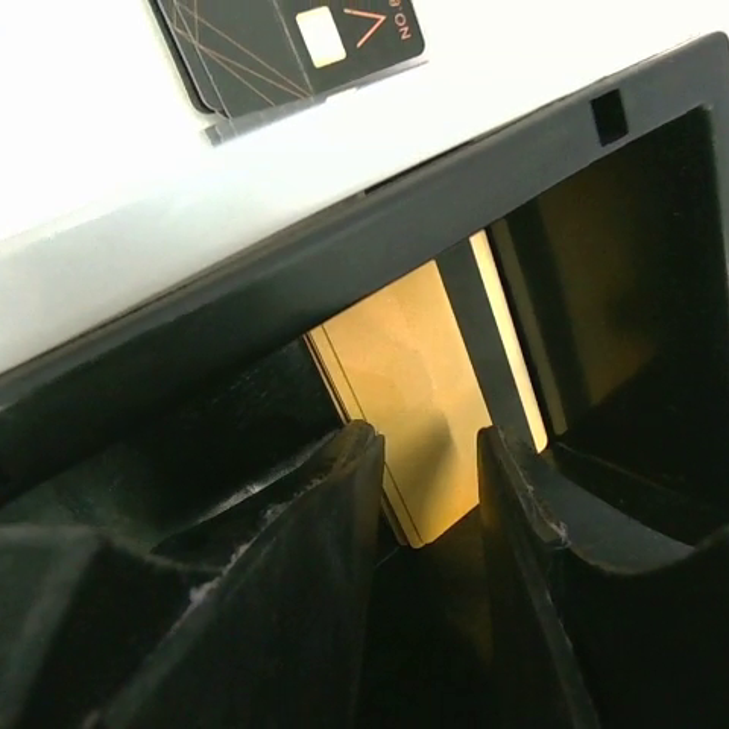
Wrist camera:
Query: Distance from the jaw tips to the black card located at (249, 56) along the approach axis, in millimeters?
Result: 48 millimeters
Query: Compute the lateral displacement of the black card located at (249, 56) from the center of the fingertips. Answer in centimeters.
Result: left 4 centimeters
